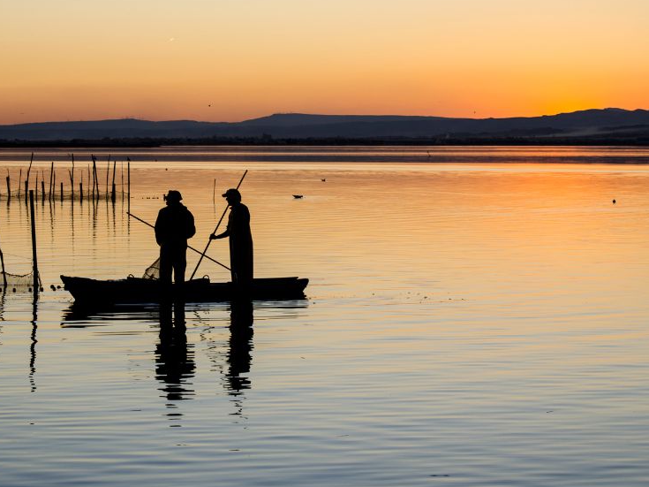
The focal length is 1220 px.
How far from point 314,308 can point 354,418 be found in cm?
1049

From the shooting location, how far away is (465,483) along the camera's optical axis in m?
11.2

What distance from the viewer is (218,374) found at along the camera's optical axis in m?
17.2

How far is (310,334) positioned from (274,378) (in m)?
4.31

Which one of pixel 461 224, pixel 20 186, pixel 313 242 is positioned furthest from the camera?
pixel 20 186

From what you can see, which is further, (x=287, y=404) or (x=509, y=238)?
(x=509, y=238)

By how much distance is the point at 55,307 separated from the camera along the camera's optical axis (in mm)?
24221

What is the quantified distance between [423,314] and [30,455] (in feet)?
41.5

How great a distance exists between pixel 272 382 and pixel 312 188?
6294 centimetres

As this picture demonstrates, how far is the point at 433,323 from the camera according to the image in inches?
883

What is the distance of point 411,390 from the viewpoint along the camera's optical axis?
1587 cm

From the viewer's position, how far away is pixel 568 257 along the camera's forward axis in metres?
36.0

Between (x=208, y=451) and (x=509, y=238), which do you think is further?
(x=509, y=238)

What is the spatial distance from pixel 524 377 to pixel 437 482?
5845mm

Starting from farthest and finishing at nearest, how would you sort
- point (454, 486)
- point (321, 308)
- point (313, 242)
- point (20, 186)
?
point (20, 186)
point (313, 242)
point (321, 308)
point (454, 486)

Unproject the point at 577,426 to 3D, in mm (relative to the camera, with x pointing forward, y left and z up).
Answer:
(13739, -2771, -2008)

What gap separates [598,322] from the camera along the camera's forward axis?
895 inches

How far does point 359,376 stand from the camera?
55.2ft

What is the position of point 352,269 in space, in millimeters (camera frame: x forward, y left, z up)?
(31779, -725, -660)

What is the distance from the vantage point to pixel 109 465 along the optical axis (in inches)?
459

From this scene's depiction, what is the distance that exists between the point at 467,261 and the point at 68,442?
74.5 feet

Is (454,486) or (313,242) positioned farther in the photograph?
(313,242)

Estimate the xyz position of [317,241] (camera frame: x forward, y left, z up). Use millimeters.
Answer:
(39983, 234, 58)
